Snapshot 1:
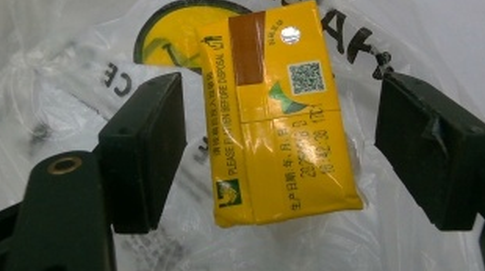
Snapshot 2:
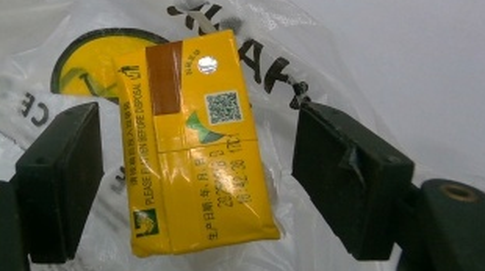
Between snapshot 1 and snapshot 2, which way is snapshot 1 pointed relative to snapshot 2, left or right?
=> left
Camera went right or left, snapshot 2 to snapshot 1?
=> left
